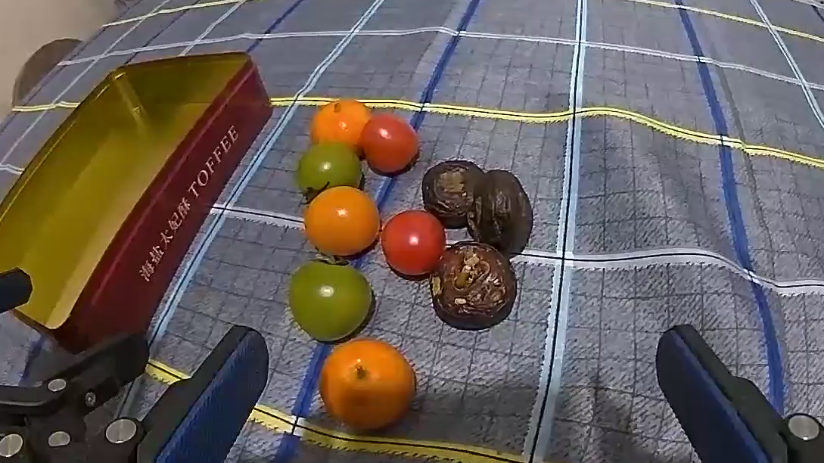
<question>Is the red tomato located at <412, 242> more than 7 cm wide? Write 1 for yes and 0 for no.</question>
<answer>0</answer>
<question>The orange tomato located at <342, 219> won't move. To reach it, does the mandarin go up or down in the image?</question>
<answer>Up.</answer>
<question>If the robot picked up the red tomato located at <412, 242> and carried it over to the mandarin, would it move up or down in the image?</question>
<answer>Down.</answer>
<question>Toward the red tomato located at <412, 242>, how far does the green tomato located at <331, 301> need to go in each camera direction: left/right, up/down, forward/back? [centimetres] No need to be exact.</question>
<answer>3 cm right, 2 cm up and 2 cm forward.</answer>
